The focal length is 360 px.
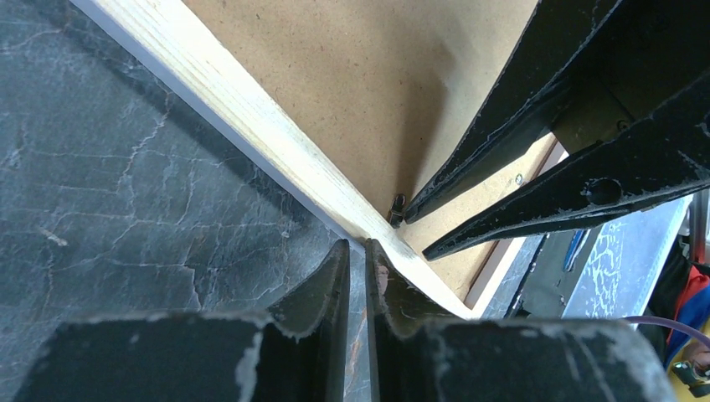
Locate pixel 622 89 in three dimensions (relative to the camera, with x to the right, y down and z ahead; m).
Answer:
(0.082, -0.035, 0.112)

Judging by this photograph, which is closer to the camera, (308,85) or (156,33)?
(156,33)

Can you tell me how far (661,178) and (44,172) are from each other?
158 millimetres

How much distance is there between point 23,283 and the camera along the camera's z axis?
9.8cm

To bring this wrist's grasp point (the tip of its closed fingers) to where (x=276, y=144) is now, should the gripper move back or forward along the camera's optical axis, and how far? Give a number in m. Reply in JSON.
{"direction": "back", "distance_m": 0.034}

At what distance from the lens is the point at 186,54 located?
0.317 feet

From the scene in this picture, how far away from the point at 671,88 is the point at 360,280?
0.138 meters

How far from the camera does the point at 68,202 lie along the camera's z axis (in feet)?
0.327

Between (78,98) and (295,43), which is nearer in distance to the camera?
(78,98)

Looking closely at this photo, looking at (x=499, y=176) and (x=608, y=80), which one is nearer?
(x=608, y=80)

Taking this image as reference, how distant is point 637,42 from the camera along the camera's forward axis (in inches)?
3.85

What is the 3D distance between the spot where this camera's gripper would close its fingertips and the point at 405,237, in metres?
0.036

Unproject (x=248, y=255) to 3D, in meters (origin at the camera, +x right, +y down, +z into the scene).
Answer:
(-0.043, 0.021, 0.139)

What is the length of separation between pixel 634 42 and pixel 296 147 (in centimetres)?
10.2

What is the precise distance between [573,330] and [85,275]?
0.413 feet

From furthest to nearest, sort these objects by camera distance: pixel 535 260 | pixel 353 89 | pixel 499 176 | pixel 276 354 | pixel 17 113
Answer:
pixel 535 260 > pixel 499 176 > pixel 353 89 > pixel 17 113 > pixel 276 354

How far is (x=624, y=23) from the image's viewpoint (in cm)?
9.7

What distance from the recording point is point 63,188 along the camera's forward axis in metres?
0.098

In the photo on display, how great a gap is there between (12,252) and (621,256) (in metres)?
0.595

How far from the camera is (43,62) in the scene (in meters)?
0.090

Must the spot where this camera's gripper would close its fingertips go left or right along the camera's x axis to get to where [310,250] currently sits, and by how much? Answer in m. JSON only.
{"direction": "left", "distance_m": 0.020}

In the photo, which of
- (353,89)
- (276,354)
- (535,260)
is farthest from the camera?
(535,260)

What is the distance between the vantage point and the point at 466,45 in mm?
173

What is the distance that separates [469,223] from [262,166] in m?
0.079

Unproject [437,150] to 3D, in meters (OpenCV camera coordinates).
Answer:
(0.038, -0.025, 0.178)

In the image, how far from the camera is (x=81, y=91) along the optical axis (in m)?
0.096

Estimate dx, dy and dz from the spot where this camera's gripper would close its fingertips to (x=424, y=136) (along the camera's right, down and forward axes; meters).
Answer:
(0.032, -0.049, 0.020)
